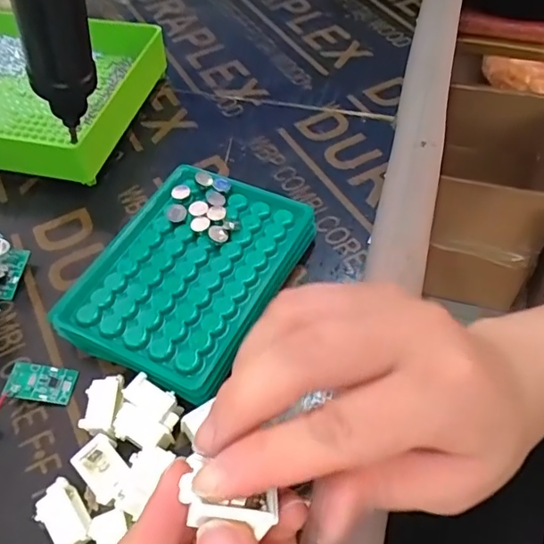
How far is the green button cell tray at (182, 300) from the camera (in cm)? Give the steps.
Edge pixels: (242, 182), (126, 367)
Physical size ≈ 12.4 cm
Size in the image = √((242 − 126)² + (367 − 182)²) = 218 px
Focal length ≈ 530 px
Distance = focal length × physical size / size in the image = 530 × 12.4 / 218 = 30.1 cm
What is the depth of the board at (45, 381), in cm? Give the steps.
Edge pixels: (7, 378), (73, 389)
Physical size ≈ 3.5 cm
Size in the image = √((73 − 7)² + (389 − 378)²) = 67 px
Distance = focal length × physical size / size in the image = 530 × 3.5 / 67 = 27.7 cm
